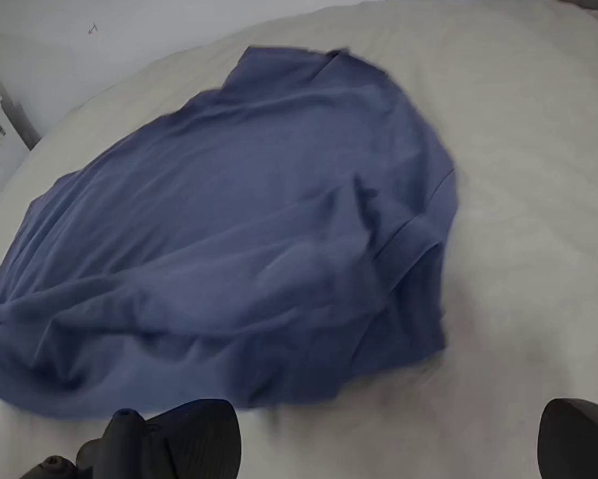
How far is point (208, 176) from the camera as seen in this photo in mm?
267

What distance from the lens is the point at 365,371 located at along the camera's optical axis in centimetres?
13.2

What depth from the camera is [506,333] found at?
0.390 ft

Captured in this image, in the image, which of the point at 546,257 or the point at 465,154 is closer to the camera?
the point at 546,257

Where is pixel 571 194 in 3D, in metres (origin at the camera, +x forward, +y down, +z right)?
(0.147, -0.036, 0.178)

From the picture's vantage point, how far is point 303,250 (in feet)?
0.585

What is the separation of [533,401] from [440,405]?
4.5 centimetres

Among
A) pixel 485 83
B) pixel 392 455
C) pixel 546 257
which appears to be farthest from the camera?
pixel 485 83

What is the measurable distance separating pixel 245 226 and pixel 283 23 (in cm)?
71.1

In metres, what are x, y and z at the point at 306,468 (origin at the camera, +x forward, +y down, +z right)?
(0.114, 0.102, -0.003)

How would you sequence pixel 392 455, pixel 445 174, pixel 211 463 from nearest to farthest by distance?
1. pixel 211 463
2. pixel 392 455
3. pixel 445 174

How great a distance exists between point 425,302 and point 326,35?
50.3 cm

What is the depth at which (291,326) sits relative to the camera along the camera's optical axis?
0.504 ft

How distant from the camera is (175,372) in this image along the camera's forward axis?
16.1 centimetres

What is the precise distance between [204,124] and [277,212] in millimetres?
176

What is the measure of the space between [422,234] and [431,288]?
31 millimetres

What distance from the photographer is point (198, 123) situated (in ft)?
1.055

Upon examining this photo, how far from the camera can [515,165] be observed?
0.571 feet

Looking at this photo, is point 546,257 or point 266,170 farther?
point 266,170

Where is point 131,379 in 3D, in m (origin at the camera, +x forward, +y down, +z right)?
(0.167, 0.081, -0.111)

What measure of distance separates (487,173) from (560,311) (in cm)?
10.6

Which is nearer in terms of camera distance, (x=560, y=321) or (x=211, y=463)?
(x=211, y=463)

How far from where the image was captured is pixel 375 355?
13.4 centimetres
